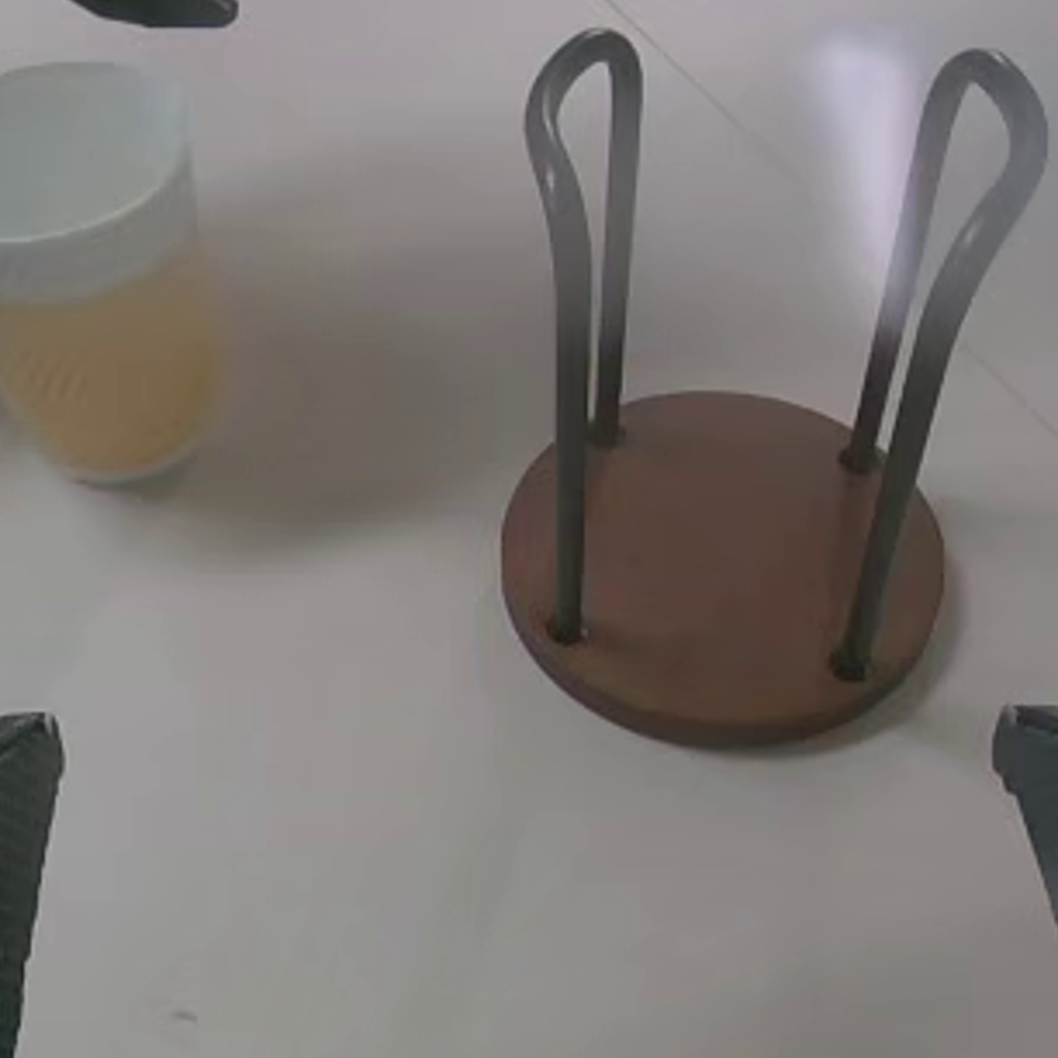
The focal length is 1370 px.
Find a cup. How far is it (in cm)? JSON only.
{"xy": [39, 188], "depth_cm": 34.1}
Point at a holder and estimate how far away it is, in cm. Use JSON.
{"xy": [720, 575], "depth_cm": 32.2}
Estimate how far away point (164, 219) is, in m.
0.310
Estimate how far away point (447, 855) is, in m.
0.292
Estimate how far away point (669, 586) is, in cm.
32.0
